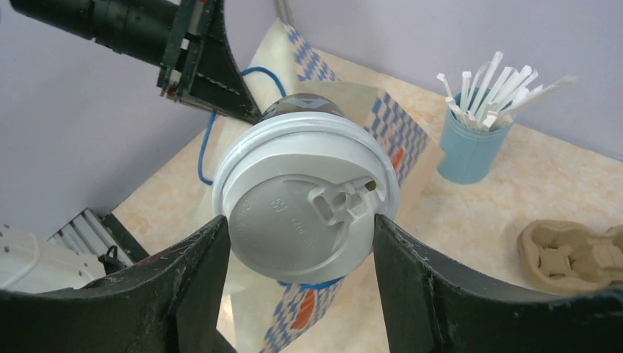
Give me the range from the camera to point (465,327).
Approximately 62 millimeters

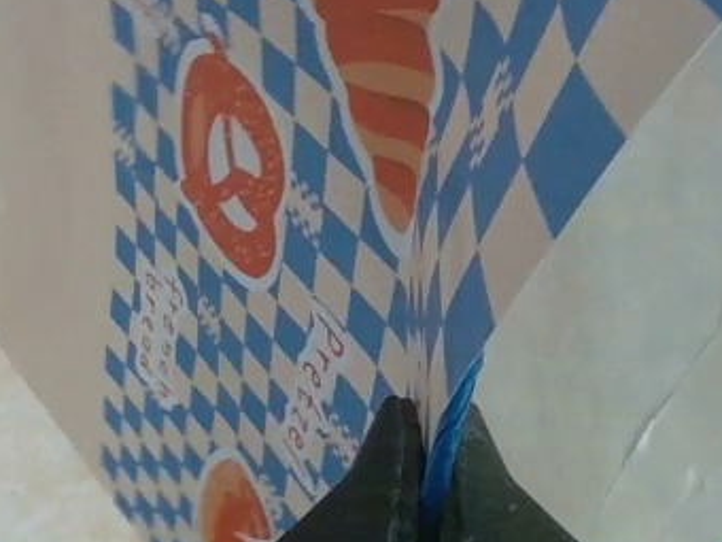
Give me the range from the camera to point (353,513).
Approximately 92 millimeters

